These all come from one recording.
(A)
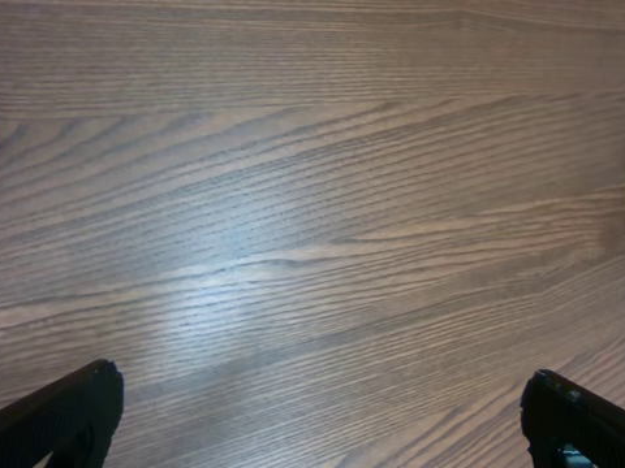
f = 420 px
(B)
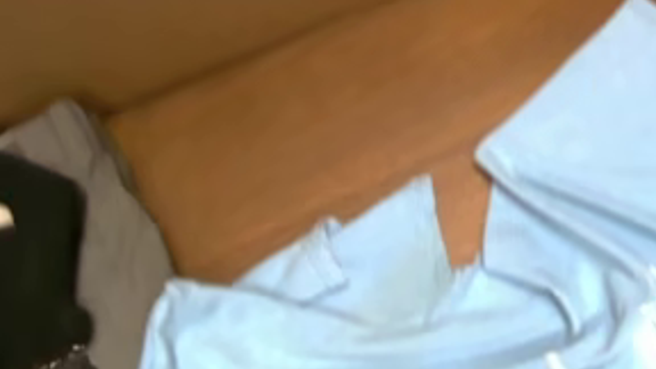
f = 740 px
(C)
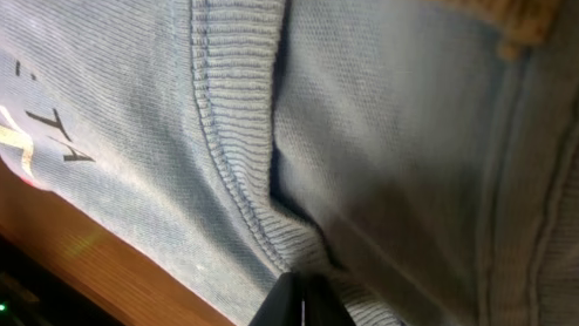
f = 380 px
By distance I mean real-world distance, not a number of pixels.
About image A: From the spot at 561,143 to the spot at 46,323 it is 52.3 cm.
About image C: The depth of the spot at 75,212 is 23.8 cm.
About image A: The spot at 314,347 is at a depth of 33.1 cm.
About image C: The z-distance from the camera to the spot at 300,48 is 6.7 cm.
